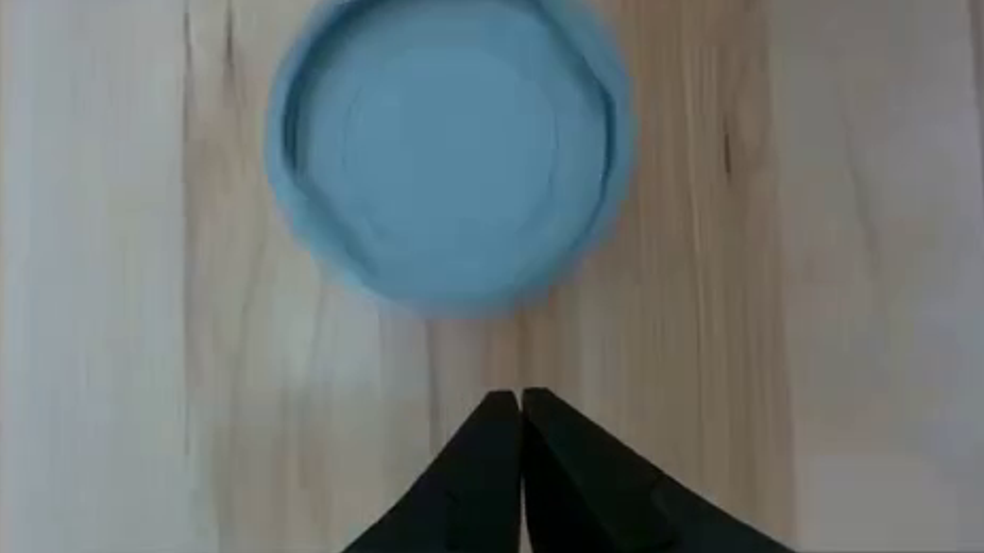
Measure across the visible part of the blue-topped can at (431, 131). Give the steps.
True size: about 6.5 cm
Edges: (264, 131), (632, 131)
Apparent size = 632 - 264 = 368 px
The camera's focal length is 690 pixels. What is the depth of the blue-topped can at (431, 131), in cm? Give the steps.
Distance from the camera = focal length * true size / apparent size = 690 * 6.5 / 368 = 12.2 cm
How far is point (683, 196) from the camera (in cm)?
14.9
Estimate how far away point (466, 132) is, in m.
0.123
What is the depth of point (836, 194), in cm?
14.7
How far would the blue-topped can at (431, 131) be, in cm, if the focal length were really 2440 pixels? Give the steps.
Distance from the camera = focal length * true size / apparent size = 2440 * 6.5 / 368 = 43.1 cm
